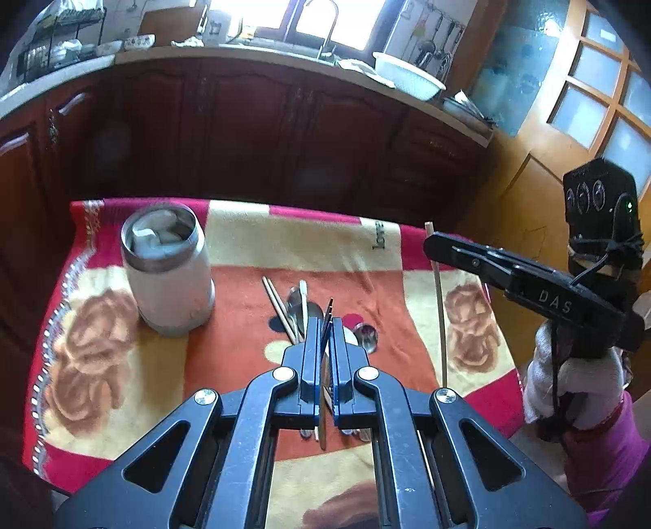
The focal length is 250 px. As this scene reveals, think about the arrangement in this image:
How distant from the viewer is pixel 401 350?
34.5cm

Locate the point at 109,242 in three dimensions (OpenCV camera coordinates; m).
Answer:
(-0.334, -0.038, 0.288)

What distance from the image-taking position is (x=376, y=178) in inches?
43.04

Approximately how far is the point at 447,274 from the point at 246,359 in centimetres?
42.2

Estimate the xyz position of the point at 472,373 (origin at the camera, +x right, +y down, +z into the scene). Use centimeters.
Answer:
(25.8, 18.3, 34.6)

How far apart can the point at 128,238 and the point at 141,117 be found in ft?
2.98

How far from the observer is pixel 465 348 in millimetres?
379

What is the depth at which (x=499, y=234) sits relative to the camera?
93.8 centimetres

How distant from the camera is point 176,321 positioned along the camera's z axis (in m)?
0.24

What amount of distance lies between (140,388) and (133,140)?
103.1 cm

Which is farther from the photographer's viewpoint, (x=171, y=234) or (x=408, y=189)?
(x=408, y=189)

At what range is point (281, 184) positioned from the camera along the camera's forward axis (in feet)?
3.50

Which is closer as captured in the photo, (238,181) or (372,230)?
(372,230)

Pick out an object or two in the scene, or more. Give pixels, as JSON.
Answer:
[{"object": "chopstick", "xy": [439, 309]}, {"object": "thin dark fork", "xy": [328, 313]}]

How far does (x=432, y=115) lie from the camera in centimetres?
84.4

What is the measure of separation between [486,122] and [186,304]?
4.232ft

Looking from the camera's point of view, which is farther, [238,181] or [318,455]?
[238,181]

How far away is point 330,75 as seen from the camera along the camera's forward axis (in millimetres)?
717
